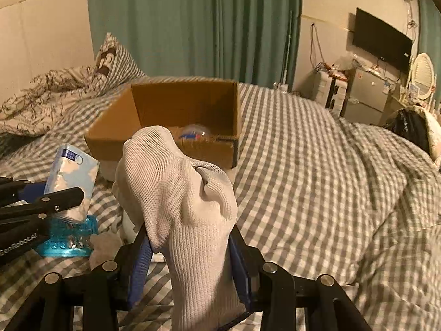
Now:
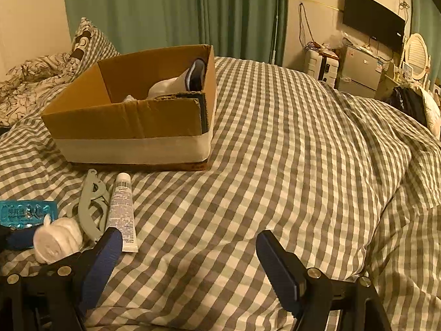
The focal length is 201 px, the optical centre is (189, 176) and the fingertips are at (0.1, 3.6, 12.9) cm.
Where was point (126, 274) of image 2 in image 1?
[168, 280]
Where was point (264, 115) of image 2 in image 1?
[279, 147]
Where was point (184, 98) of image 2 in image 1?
[222, 142]
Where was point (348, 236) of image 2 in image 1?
[342, 253]
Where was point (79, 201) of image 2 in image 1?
[123, 218]
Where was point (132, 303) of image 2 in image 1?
[172, 302]
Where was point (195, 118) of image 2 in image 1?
[228, 157]
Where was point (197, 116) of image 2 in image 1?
[229, 156]
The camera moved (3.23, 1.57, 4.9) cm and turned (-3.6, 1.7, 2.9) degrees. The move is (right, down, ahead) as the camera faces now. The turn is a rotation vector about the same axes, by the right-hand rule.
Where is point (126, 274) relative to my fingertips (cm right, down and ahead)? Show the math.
Match in image 1: (168, 280)
Lens distortion: too large to triangulate
Estimated depth: about 15.8 cm
Right of the camera: about -5.6 cm
Down from the camera: about 8.8 cm
Offset = (right, down, depth) - fingertips = (-5.6, 8.8, 15.8) - (0.1, 3.6, 12.9) = (-5.7, 5.2, 2.9) cm
Would closing now pinch that exact spot? no
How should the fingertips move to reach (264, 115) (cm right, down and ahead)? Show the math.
Match in image 1: (279, 147)
Lens distortion: too large to triangulate
Estimated depth: about 30.7 cm
Right of the camera: about 12.5 cm
Down from the camera: about -10.2 cm
Offset = (right, down, depth) - fingertips = (12.5, -10.2, 30.7) - (0.1, 3.6, 12.9) = (12.4, -13.8, 17.8) cm
Would closing now pinch that exact spot? no
